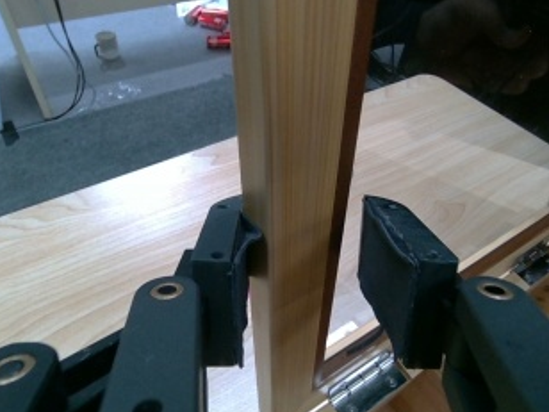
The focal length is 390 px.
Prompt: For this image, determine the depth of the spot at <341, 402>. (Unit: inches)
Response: 6.6

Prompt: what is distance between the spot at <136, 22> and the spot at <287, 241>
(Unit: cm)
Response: 229.4

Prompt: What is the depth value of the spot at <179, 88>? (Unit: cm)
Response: 163.9

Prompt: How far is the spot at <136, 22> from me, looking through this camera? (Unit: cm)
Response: 203.0

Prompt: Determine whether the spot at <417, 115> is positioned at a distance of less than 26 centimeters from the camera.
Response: Nope

